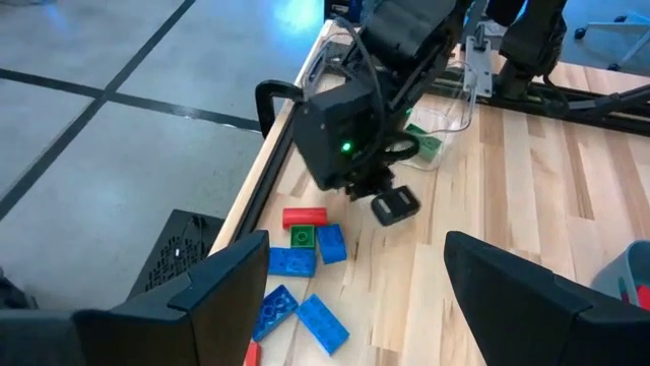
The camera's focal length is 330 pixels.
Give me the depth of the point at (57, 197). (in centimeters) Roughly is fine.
144

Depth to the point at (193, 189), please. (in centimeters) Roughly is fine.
149

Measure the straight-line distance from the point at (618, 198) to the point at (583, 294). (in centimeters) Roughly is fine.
61

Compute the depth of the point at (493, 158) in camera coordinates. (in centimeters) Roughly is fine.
56

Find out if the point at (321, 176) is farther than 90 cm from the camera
No

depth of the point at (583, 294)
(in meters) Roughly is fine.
0.06

